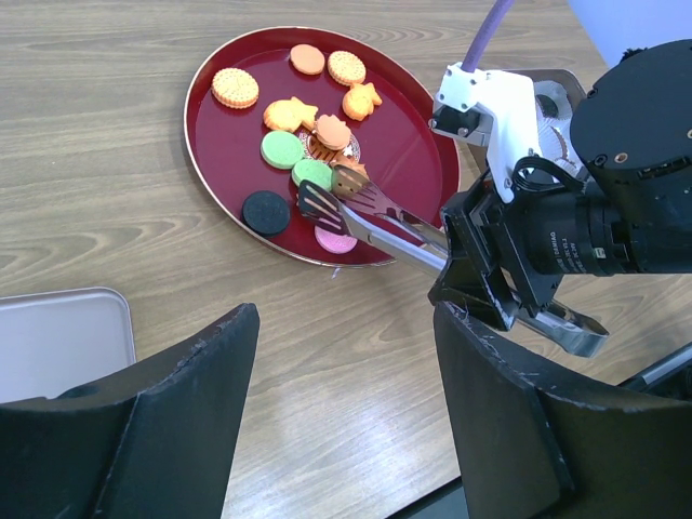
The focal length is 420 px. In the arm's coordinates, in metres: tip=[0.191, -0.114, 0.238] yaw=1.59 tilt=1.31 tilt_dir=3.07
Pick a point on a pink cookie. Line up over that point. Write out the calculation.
Pink cookie: pixel (337, 243)
Spot straight below the gripper: (262, 389)
Offset right in the image ≈ 0.062 m
Offset up in the image ≈ 0.137 m
Image right, in the arm's axes = (cos(yaw), sin(yaw)) = (cos(1.59), sin(1.59)) = (-0.019, 1.000)
Image up, in the arm's axes = (-sin(yaw), cos(yaw)) = (-1.000, -0.019)
Move = offset right × image right + offset up × image up = 0.062 × (-0.019, 1.000) + 0.137 × (-1.000, -0.019) = (-0.138, 0.059) m
Target = tip + move = (0.191, -0.114) + (-0.138, 0.059) = (0.053, -0.055) m
Length of the move = √((-0.138)² + 0.059²) = 0.150 m
Lined up before moving (within 0.02 m)? 0.150 ≥ 0.02, so no
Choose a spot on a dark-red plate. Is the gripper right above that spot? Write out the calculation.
Dark-red plate: pixel (409, 161)
Spot straight below the gripper: (262, 389)
Offset right in the image ≈ 0.149 m
Offset up in the image ≈ 0.259 m
Image right, in the arm's axes = (cos(yaw), sin(yaw)) = (cos(1.59), sin(1.59)) = (-0.019, 1.000)
Image up, in the arm's axes = (-sin(yaw), cos(yaw)) = (-1.000, -0.019)
Move = offset right × image right + offset up × image up = 0.149 × (-0.019, 1.000) + 0.259 × (-1.000, -0.019) = (-0.262, 0.144) m
Target = tip + move = (0.191, -0.114) + (-0.262, 0.144) = (-0.071, 0.030) m
Length of the move = √((-0.262)² + 0.144²) = 0.299 m
Lined up (within 0.02 m)? 0.299 ≥ 0.02, so no
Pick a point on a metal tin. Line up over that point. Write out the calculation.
Metal tin: pixel (66, 340)
Spot straight below the gripper: (262, 389)
Offset right in the image ≈ -0.147 m
Offset up in the image ≈ 0.029 m
Image right, in the arm's axes = (cos(yaw), sin(yaw)) = (cos(1.59), sin(1.59)) = (-0.019, 1.000)
Image up, in the arm's axes = (-sin(yaw), cos(yaw)) = (-1.000, -0.019)
Move = offset right × image right + offset up × image up = -0.147 × (-0.019, 1.000) + 0.029 × (-1.000, -0.019) = (-0.026, -0.148) m
Target = tip + move = (0.191, -0.114) + (-0.026, -0.148) = (0.165, -0.262) m
Length of the move = √((-0.026)² + (-0.148)²) = 0.150 m
Lined up before moving (within 0.02 m)? 0.150 ≥ 0.02, so no
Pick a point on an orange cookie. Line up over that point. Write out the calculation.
Orange cookie: pixel (234, 87)
Spot straight below the gripper: (262, 389)
Offset right in the image ≈ -0.053 m
Offset up in the image ≈ 0.295 m
Image right, in the arm's axes = (cos(yaw), sin(yaw)) = (cos(1.59), sin(1.59)) = (-0.019, 1.000)
Image up, in the arm's axes = (-sin(yaw), cos(yaw)) = (-1.000, -0.019)
Move = offset right × image right + offset up × image up = -0.053 × (-0.019, 1.000) + 0.295 × (-1.000, -0.019) = (-0.294, -0.059) m
Target = tip + move = (0.191, -0.114) + (-0.294, -0.059) = (-0.103, -0.173) m
Length of the move = √((-0.294)² + (-0.059)²) = 0.300 m
Lined up before moving (within 0.02 m)? 0.300 ≥ 0.02, so no
